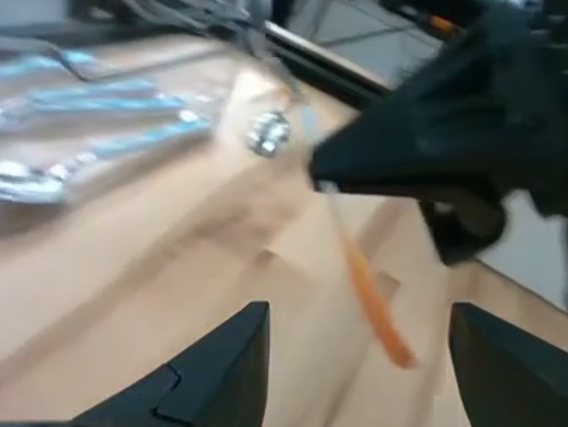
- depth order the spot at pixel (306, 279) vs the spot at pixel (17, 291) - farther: the spot at pixel (306, 279)
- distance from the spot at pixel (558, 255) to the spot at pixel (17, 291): 35.4 cm
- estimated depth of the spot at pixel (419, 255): 37.5 cm
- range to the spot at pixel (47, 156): 32.6 cm
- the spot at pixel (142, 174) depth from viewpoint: 34.4 cm
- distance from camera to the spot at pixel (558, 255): 35.5 cm
